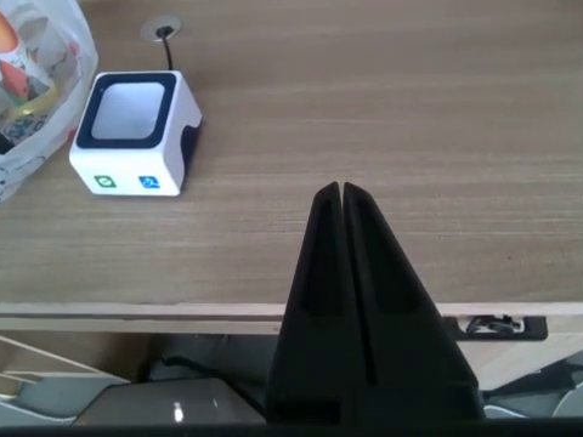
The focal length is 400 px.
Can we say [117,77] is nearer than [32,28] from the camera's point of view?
Yes

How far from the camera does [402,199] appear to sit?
386mm

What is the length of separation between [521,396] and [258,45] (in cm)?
94.9

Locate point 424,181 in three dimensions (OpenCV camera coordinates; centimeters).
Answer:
(13.4, -3.8, 39.5)

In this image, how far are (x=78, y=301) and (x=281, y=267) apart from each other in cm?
18.4

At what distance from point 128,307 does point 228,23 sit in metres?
0.412

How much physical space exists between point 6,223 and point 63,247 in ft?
0.248

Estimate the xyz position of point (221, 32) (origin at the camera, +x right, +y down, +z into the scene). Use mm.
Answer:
(-96, -259, 552)

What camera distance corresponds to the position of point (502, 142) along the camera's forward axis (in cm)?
41.1

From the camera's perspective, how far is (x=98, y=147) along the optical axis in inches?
14.68

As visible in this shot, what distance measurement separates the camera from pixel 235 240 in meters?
0.379

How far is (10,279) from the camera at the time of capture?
381 mm

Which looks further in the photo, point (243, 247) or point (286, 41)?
point (286, 41)

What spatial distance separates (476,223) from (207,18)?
0.464m

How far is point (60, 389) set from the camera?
1021 millimetres

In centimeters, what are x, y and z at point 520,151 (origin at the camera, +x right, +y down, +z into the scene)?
(23.9, -7.0, 40.4)

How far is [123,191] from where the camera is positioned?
0.405m

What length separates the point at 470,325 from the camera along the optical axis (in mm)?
383

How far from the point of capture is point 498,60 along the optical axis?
1.563 feet

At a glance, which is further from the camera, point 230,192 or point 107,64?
point 107,64

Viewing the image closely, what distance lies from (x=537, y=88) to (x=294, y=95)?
0.282 meters
